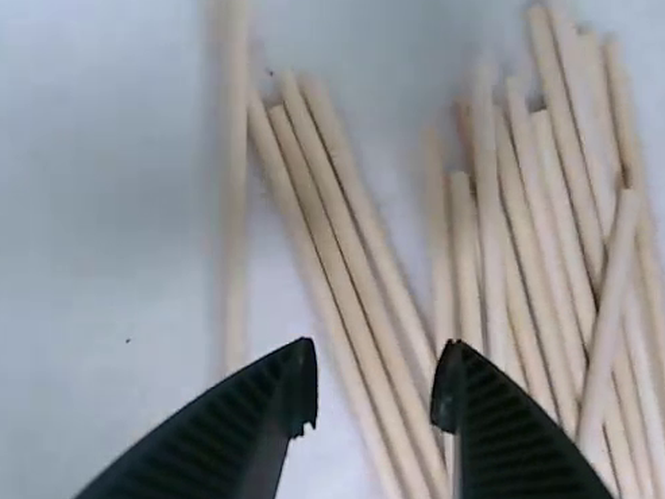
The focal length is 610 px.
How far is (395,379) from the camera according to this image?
168 millimetres

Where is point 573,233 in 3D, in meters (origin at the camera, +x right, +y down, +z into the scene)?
(0.066, -0.004, 0.166)

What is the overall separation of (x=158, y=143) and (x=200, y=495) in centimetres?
9.6

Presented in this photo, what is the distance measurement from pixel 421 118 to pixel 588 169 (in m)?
0.05

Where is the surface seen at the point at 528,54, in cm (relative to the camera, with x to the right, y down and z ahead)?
(5.2, -5.2, 16.1)

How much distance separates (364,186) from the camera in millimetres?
162

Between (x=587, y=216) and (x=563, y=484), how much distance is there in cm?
9.8

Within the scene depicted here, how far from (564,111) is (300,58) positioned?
0.234ft

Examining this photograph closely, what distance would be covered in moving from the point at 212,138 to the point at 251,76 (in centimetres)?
1.8

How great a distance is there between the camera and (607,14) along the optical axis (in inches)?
6.42

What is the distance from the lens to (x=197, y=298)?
16.0cm

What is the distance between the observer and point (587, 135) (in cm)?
16.3

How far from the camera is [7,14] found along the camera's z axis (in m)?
0.15

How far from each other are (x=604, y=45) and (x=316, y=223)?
9.2 centimetres

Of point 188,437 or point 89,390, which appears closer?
point 188,437

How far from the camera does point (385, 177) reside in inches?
6.38

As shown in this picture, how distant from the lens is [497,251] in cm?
16.5

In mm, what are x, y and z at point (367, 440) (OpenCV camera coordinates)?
(10, 53, 169)

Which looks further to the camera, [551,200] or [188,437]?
[551,200]

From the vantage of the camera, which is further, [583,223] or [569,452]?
[583,223]

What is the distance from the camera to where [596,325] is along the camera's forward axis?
0.17m
